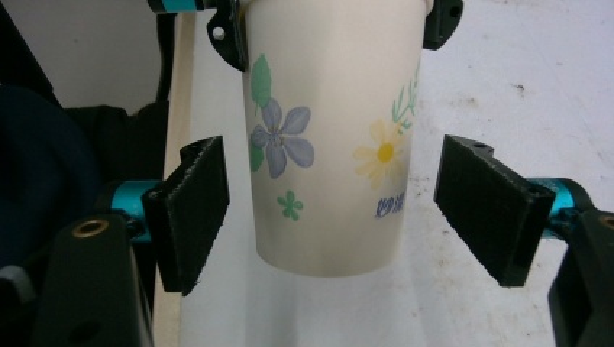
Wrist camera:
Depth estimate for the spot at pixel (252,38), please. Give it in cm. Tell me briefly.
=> The spot at pixel (252,38) sits 9 cm from the camera.
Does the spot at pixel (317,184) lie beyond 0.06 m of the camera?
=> yep
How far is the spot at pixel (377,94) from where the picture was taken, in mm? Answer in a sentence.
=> Measured from the camera, the spot at pixel (377,94) is 90 mm away.
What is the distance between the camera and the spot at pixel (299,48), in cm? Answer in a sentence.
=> In this image, the depth of the spot at pixel (299,48) is roughly 9 cm.
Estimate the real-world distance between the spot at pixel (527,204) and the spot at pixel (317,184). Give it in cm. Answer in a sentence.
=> As the crow flies, the spot at pixel (527,204) to the spot at pixel (317,184) is 5 cm.
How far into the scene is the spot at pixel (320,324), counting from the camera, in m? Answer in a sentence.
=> From the lens, the spot at pixel (320,324) is about 0.16 m away.
